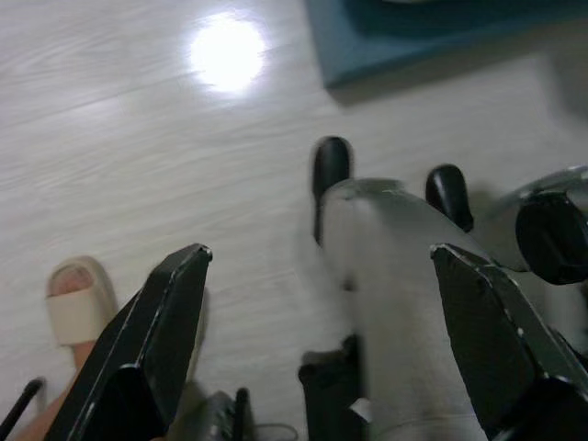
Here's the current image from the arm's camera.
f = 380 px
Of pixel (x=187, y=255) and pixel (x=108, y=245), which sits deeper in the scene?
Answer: pixel (x=108, y=245)
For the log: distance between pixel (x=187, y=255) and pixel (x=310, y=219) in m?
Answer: 0.617
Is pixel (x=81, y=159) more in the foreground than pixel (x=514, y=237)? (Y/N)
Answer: N.
